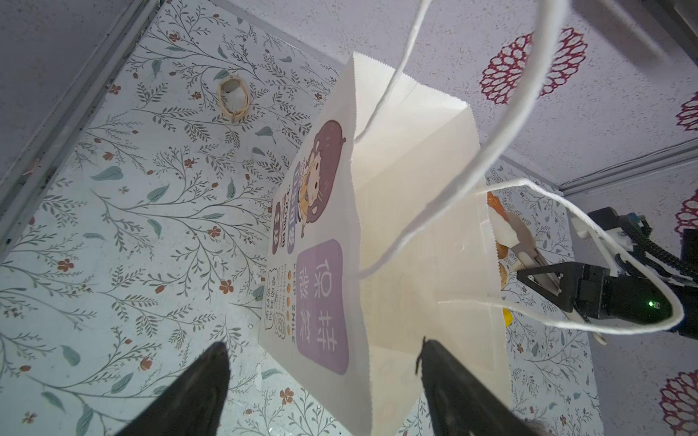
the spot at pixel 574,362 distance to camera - 57.7 centimetres
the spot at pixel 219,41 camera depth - 44.5 centimetres
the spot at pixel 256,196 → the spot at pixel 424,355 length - 34.8 centimetres
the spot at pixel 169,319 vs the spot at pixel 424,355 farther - the spot at pixel 169,319
